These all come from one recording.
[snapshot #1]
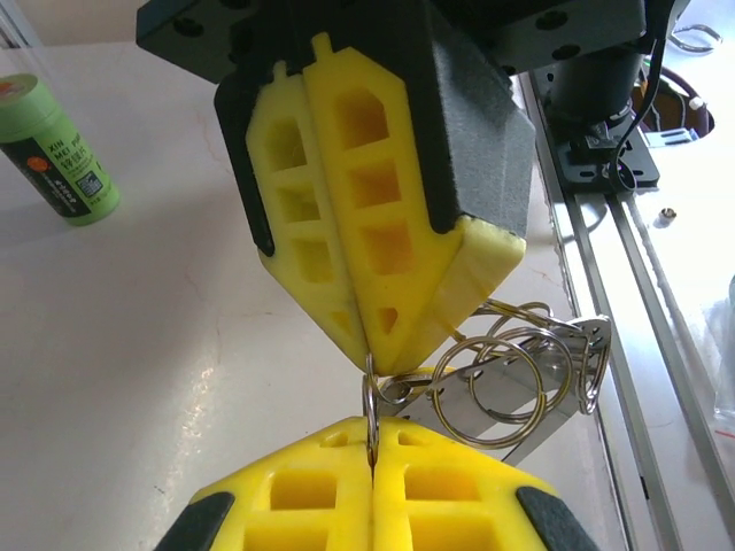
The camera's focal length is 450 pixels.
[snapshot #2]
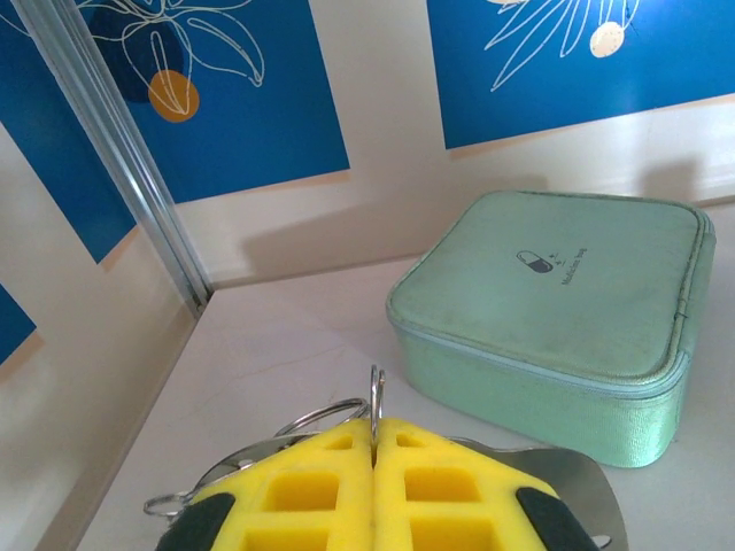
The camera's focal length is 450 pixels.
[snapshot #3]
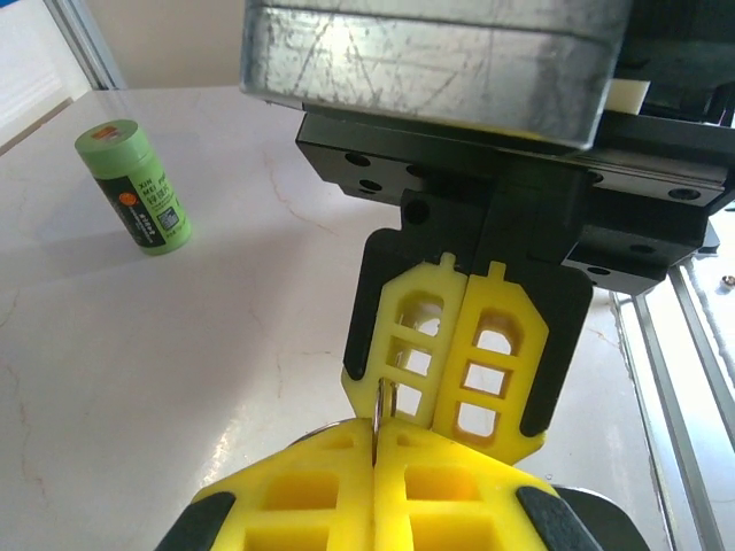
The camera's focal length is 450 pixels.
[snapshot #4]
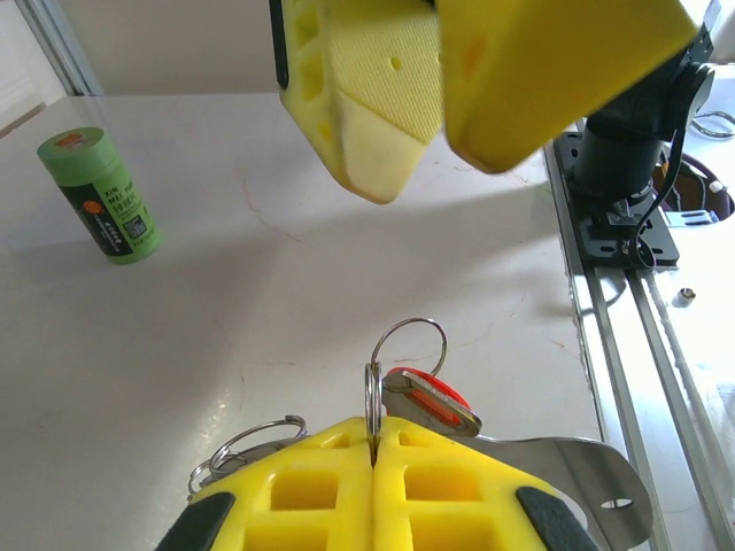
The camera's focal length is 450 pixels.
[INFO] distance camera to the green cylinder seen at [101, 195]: 351 mm
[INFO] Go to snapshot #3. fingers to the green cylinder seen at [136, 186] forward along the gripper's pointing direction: 280 mm
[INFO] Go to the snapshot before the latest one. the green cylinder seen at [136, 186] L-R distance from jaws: Left 187 mm
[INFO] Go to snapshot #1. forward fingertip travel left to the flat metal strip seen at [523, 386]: 29 mm
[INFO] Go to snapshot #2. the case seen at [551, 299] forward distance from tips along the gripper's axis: 248 mm
